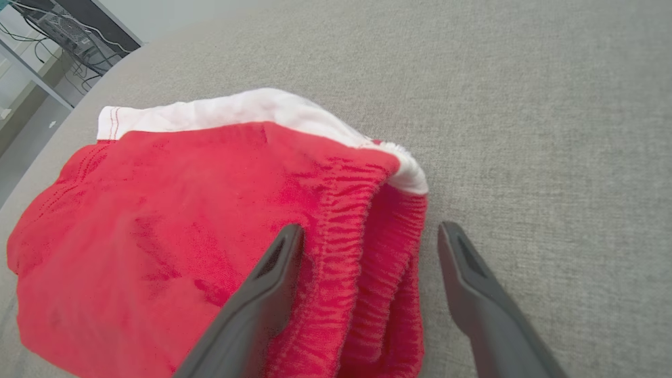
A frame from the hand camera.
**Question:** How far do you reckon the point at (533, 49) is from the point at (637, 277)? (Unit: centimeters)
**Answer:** ~11.3 cm

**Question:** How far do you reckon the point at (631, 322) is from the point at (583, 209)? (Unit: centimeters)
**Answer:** ~3.7 cm

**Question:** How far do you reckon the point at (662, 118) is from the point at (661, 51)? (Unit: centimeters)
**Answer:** ~3.7 cm

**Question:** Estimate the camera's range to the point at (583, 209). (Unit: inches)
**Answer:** ~4.2 in

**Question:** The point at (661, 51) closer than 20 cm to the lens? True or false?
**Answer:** True

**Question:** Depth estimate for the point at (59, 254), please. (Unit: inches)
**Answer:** ~8.1 in

